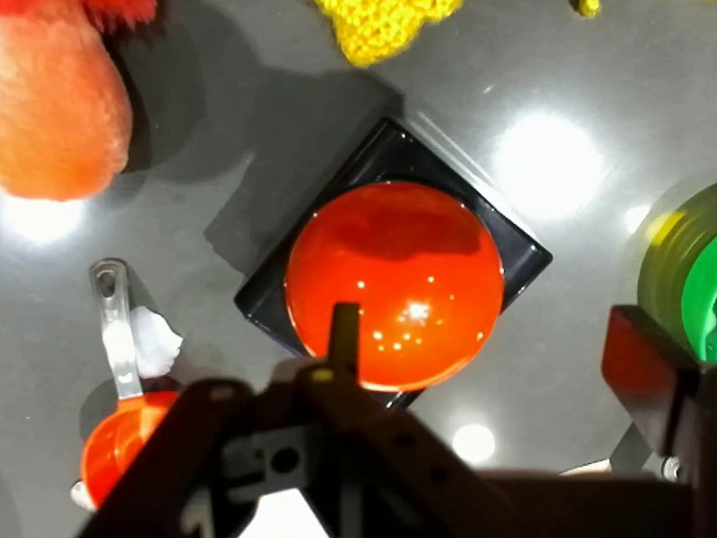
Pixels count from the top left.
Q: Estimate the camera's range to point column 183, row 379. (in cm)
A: The camera is 37.2cm from point column 183, row 379.
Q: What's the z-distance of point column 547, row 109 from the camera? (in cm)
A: The depth is 31.4cm.
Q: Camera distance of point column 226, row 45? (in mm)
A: Approximately 308mm.
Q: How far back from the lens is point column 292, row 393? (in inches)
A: 4.7in.
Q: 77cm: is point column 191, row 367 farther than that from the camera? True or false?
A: False.
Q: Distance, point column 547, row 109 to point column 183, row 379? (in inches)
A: About 10.1in.
